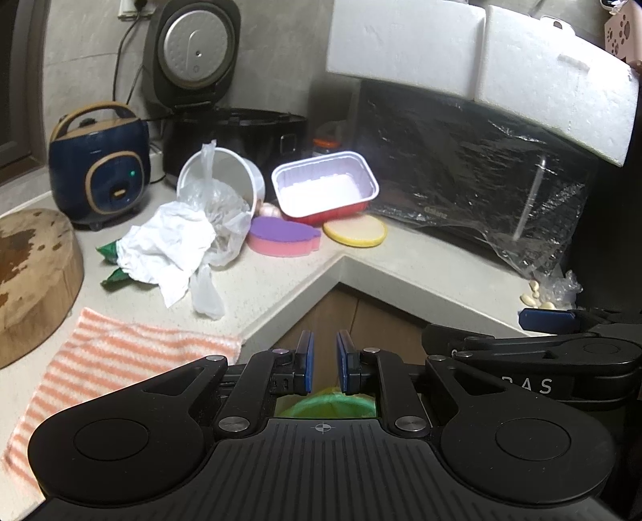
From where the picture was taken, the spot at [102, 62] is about 16.6 inches away.
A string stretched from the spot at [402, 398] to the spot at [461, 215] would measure 19.4 inches.
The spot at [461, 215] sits 19.3 inches from the camera.
